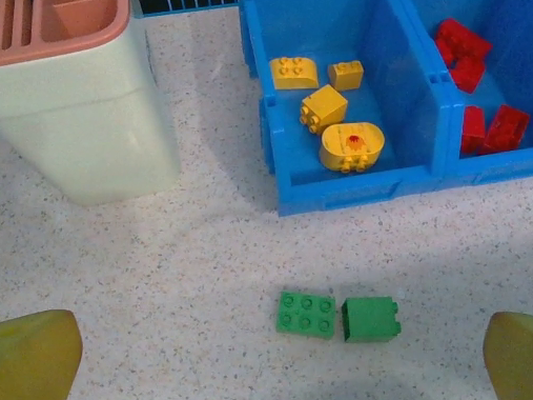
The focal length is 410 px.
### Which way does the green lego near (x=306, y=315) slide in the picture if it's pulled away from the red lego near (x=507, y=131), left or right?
left

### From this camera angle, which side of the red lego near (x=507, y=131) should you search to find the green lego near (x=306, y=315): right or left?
left

